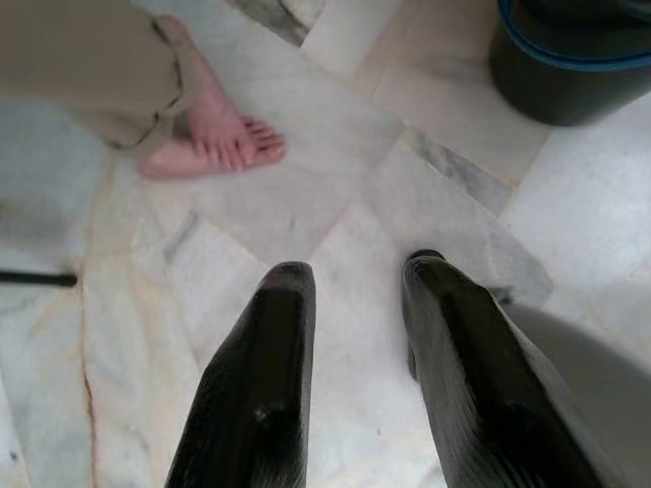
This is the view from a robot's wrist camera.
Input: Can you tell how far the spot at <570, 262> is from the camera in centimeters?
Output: 62.8
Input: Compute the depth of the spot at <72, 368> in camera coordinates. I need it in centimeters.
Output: 70.4
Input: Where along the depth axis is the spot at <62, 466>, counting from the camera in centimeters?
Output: 68.7
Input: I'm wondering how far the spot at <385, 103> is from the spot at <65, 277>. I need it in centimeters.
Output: 63.0
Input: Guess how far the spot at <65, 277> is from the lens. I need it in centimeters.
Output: 72.5
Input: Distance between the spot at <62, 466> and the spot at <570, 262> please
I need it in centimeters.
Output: 88.1
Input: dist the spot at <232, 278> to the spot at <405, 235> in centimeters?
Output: 28.9
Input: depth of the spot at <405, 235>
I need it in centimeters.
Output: 65.4
